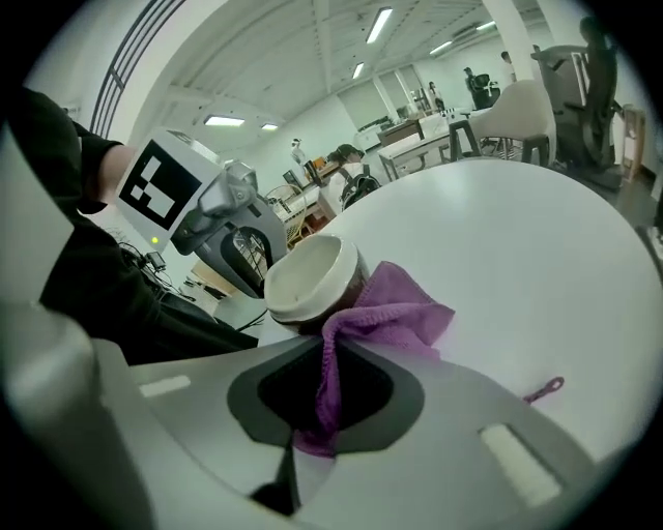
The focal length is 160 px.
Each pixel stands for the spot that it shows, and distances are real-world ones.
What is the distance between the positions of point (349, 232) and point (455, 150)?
2.813 ft

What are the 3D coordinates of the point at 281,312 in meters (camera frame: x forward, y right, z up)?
(0.126, -0.042, -0.046)

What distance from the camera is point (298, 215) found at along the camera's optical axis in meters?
1.456

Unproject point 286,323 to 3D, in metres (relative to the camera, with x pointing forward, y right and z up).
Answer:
(0.127, -0.038, -0.056)

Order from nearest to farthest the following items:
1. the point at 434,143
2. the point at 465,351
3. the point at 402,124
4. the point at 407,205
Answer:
1. the point at 465,351
2. the point at 407,205
3. the point at 434,143
4. the point at 402,124

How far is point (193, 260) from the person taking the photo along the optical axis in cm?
254.0

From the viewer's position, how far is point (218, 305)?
2.532 m

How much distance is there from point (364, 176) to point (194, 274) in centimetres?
326.8

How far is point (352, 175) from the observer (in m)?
1.065

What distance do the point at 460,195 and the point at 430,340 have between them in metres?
0.224

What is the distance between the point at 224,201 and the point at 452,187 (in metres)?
0.327

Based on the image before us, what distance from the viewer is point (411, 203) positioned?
0.258m

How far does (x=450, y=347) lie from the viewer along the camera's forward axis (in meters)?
0.102

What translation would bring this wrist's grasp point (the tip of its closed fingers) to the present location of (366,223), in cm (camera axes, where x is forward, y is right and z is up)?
(19.5, 7.6, 12.2)

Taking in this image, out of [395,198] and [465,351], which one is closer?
[465,351]

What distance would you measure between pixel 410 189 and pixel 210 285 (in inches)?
133.44

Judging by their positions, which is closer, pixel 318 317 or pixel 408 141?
pixel 318 317

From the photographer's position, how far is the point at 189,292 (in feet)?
7.182

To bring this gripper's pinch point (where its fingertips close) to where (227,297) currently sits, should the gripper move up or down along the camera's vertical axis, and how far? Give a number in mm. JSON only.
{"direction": "down", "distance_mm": 666}

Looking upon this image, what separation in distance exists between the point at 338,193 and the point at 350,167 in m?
0.223

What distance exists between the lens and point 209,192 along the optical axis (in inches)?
4.43

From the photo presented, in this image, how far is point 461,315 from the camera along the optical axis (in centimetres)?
11.2

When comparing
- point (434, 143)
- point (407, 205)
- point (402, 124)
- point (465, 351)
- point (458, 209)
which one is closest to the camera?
point (465, 351)

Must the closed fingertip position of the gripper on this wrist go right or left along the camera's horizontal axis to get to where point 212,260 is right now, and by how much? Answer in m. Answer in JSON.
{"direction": "left", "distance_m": 0.123}

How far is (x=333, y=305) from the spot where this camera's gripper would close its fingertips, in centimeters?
2.2

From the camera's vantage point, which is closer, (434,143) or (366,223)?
(366,223)

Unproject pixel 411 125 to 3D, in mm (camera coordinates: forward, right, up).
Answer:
(2314, 1571, 2579)
